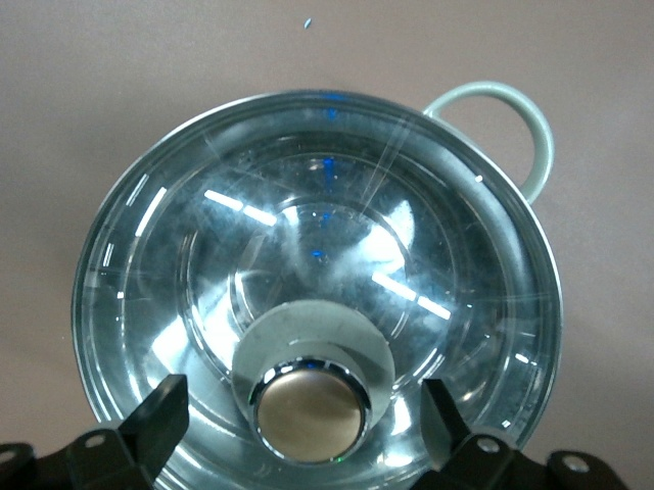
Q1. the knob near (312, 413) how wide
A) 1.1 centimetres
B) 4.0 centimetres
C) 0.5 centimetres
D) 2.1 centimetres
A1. B)

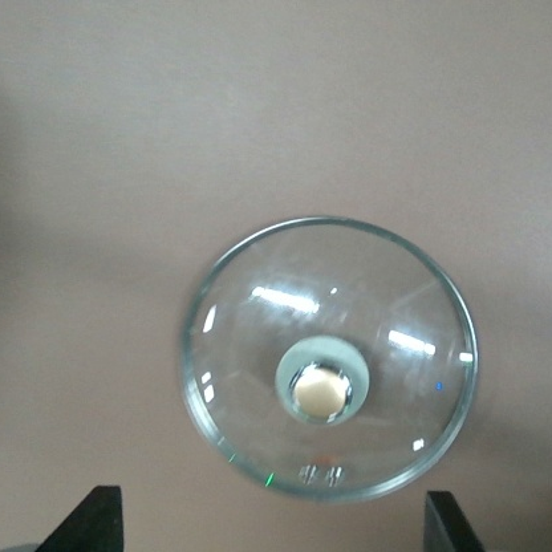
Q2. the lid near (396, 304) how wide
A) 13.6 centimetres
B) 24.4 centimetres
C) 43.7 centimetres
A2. B)

